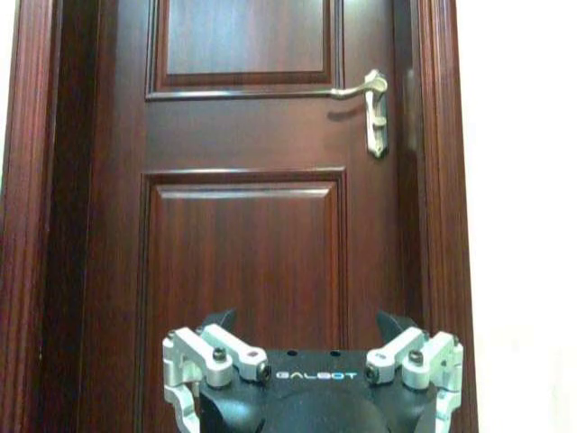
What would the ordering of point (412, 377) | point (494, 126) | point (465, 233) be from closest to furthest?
point (412, 377), point (465, 233), point (494, 126)

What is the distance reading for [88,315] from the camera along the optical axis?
2.040ft

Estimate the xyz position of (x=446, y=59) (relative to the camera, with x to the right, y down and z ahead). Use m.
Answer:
(0.283, -0.222, 0.538)

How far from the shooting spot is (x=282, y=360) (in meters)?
0.134

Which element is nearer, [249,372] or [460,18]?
[249,372]

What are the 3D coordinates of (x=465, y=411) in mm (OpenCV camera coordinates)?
(279, 233, 471)

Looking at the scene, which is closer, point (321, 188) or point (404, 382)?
point (404, 382)

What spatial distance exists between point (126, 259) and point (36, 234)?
0.155 meters

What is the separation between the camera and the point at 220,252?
63.4 cm

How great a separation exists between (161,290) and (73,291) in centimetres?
17.2

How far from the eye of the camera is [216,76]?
0.668m

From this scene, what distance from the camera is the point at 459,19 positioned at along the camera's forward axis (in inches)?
22.24

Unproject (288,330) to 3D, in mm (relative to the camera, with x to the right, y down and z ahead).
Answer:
(-9, 175, 618)

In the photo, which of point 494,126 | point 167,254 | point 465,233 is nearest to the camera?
point 465,233

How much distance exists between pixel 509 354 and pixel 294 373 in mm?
544

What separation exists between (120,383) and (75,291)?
0.563ft

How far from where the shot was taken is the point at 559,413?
49.1 centimetres

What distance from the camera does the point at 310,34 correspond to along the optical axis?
0.674 m

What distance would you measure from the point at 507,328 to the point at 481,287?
0.066m

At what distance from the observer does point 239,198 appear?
2.110 feet

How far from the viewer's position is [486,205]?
0.529 meters

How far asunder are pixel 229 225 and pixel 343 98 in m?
0.328

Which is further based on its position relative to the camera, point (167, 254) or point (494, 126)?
point (167, 254)
